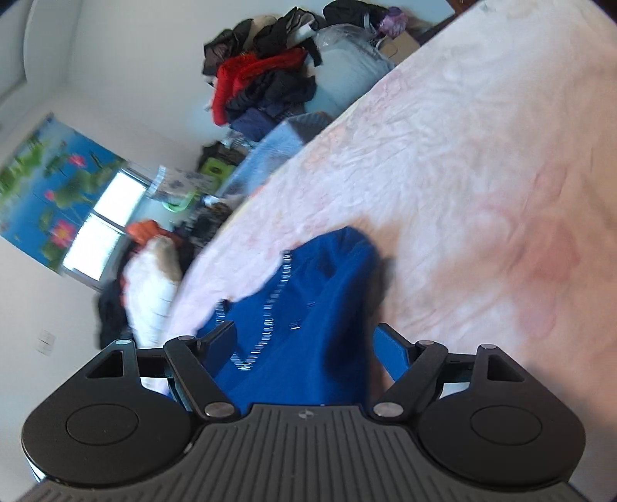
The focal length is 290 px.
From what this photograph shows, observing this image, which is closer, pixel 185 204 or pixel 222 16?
pixel 222 16

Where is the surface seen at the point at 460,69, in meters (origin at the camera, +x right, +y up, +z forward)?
(0.165, 0.201, 0.226)

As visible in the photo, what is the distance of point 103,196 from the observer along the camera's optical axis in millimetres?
2000

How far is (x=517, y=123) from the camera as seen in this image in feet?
0.51

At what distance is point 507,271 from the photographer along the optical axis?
0.13 m

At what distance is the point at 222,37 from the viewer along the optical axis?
123.4 cm

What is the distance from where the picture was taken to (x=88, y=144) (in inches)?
77.10

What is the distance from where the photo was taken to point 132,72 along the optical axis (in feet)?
6.06

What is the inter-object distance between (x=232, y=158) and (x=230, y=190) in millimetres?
1715

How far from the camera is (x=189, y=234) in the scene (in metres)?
0.77

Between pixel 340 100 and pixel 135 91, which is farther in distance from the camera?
pixel 135 91

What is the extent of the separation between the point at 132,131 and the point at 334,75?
84.88 inches

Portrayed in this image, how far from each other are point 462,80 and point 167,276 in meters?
0.78

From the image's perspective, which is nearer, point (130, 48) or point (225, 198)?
point (225, 198)

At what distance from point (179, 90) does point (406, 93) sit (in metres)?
2.49

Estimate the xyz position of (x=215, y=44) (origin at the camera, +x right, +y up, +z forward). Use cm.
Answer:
(-52.9, 124.4, 128.0)

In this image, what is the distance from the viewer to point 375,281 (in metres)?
0.22
